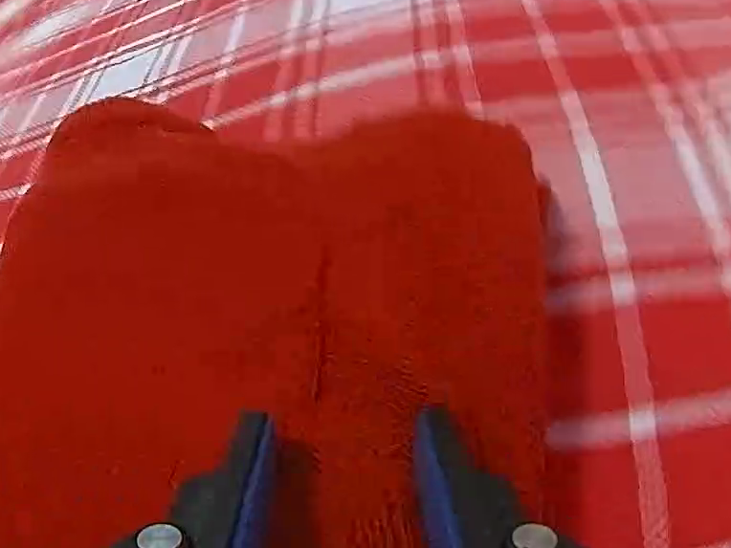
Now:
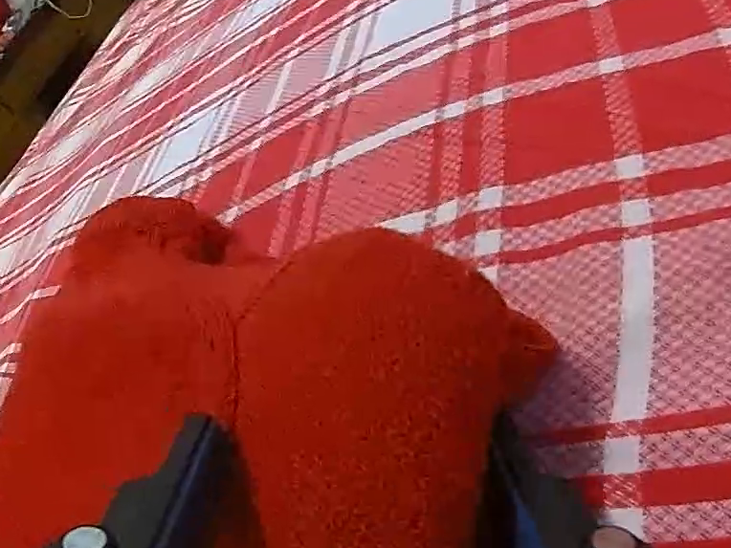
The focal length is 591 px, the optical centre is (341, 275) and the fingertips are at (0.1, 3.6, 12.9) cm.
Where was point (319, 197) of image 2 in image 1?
[313, 110]
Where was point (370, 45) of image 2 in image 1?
[332, 7]
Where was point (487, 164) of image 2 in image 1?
[466, 92]
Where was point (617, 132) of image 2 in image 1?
[558, 81]
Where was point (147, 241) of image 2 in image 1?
[153, 129]
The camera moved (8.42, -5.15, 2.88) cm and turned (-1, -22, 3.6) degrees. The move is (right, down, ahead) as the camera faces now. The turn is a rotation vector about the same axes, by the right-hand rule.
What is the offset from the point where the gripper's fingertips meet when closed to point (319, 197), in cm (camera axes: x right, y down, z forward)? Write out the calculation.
In image 1: (313, 110)
Lens distortion: small
Corrected for the turn = (313, 110) rotated by (1, 22, -3.6) degrees = (536, 84)
Parallax in x = 536 − 319 = 217 px
Pixels from centre = 536 − 341 = 195 px
Depth = (focal length × move right − pixels from centre × move ahead) / parallax = (591 × 8.42 − 195 × 2.88) / 217 = (4976.22 − 561.6) / 217 = 4414.62 / 217 = 20.3 cm
Right of the camera = (x − centre x) × depth / focal length = (319 − 341) × 20.3 / 591 = -0.8 cm
Down from the camera = (y − centre y) × depth / focal length = (197 − 275) × 20.3 / 591 = -2.7 cm
Offset = (right, down, depth) − fingertips = (-0.8, -2.7, 20.3) − (0.1, 3.6, 12.9) = (-0.9, -6.3, 7.4) cm
If I closed now, would that point be between the fingertips? no
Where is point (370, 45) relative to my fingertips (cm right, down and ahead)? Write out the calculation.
In image 1: (332, 7)
Lens distortion: large, but it has little effect on this depth
Corrected for the turn = (332, 7) rotated by (1, 22, -3.6) degrees = (551, -30)
Parallax in x = 551 − 370 = 181 px
Pixels from centre = 551 − 341 = 210 px
Depth = (focal length × move right − pixels from centre × move ahead) / parallax = (591 × 8.42 − 210 × 2.88) / 181 = (4976.22 − 604.8) / 181 = 4371.42 / 181 = 24.2 cm
Right of the camera ≈ 1.3 cm
Down from the camera ≈ -10.0 cm
Offset = (right, down, depth) − fingertips = (1.3, -10.0, 24.2) − (0.1, 3.6, 12.9) = (1.2, -13.6, 11.3) cm
If I closed now, would that point be between the fingertips? no
